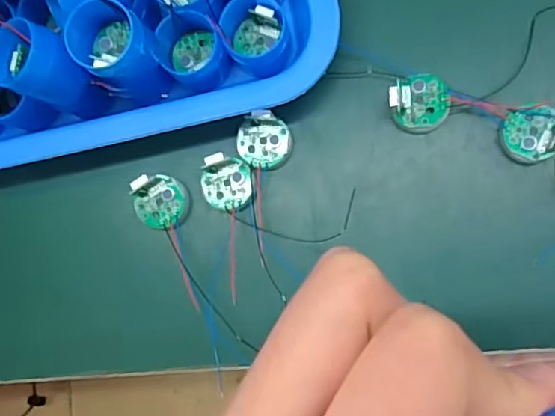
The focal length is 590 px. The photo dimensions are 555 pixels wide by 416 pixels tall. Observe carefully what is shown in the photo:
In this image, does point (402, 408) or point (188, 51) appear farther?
point (188, 51)

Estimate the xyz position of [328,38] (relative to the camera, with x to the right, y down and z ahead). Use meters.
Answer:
(0.022, -0.073, 0.252)

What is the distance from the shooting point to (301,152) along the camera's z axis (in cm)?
27.8

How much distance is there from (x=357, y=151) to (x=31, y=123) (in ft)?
0.529

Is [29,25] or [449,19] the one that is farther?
[449,19]

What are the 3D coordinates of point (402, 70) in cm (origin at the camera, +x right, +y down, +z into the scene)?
(5.7, -6.3, 26.9)

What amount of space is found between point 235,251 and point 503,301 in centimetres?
11.8

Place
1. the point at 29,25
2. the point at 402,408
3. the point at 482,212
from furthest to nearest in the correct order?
1. the point at 482,212
2. the point at 29,25
3. the point at 402,408

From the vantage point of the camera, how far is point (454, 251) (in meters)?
0.258

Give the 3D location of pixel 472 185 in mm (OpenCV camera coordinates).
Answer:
(87, -10, 262)

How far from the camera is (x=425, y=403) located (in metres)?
0.092

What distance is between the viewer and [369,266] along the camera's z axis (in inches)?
4.38

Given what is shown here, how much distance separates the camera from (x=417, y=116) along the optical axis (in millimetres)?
261

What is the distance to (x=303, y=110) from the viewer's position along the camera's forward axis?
278 mm

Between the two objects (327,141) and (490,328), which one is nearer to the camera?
(490,328)

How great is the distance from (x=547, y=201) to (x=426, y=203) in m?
0.052

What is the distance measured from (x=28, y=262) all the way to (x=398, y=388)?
71.1 cm

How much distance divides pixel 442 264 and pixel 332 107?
0.288ft

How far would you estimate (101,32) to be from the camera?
0.833 ft

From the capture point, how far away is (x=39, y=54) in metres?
0.237

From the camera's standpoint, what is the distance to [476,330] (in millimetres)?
250

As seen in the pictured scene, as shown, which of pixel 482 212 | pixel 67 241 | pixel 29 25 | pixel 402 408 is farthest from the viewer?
pixel 67 241

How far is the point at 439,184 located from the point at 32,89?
0.590 feet
